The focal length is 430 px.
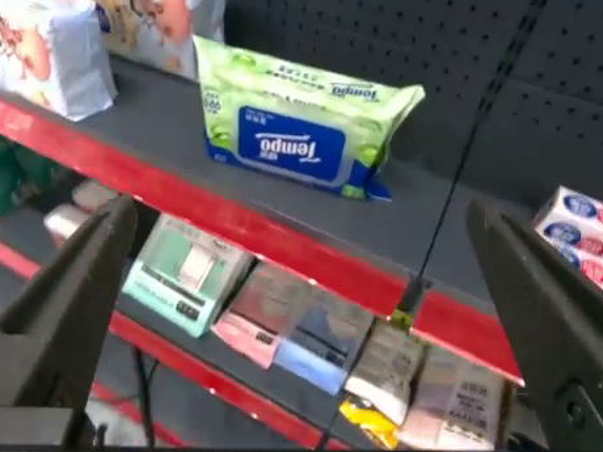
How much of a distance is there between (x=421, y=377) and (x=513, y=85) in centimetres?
43.9

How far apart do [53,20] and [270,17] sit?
29.4 cm

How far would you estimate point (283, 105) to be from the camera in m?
0.35

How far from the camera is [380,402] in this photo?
2.148 feet

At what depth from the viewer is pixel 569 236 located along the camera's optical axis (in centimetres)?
37.0

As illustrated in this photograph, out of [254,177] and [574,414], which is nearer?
[574,414]

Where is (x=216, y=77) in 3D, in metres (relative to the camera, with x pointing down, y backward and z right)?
(-0.125, -0.360, -0.072)

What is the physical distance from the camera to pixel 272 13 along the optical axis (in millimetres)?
578

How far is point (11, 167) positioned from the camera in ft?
2.61

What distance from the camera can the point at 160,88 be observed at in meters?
0.51

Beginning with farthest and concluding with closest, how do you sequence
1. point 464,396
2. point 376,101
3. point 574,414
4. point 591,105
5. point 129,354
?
point 129,354 > point 464,396 > point 591,105 > point 376,101 > point 574,414

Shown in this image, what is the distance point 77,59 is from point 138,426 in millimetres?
913

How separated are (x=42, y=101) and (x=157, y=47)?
0.14m

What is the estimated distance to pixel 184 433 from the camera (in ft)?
3.14

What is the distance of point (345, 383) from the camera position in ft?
2.20

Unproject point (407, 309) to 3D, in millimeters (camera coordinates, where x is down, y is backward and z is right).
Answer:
(68, -359, 83)

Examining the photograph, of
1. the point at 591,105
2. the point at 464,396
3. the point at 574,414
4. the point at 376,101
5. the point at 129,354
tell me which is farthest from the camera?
the point at 129,354

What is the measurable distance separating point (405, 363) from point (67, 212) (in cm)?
65.3

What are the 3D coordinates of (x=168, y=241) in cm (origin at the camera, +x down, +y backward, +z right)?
(2.8, -74.2, -23.4)

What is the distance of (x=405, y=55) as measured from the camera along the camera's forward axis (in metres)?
0.53

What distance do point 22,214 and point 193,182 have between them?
0.66m

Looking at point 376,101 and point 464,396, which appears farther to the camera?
point 464,396

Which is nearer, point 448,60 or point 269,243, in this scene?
point 269,243
